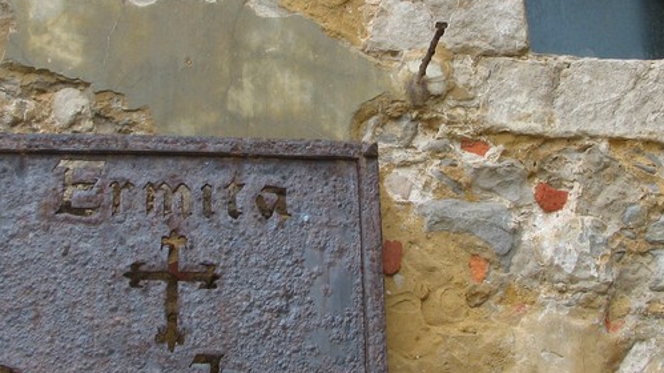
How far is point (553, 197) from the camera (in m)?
2.697
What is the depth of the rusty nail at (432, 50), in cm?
268.0
